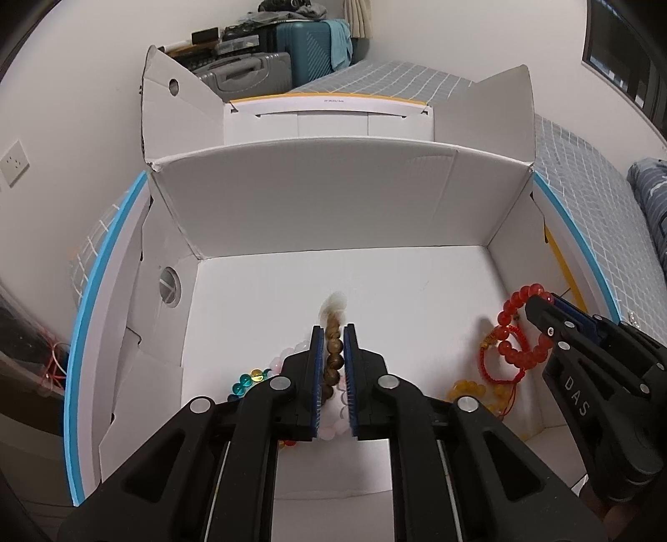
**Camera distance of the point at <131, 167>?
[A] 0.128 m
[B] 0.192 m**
[A]

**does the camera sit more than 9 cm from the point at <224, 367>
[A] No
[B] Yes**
[B]

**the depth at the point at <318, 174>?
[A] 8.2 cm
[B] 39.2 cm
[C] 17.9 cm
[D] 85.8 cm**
[C]

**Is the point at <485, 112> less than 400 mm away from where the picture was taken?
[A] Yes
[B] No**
[A]

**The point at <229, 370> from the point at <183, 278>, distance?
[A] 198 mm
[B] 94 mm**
[B]

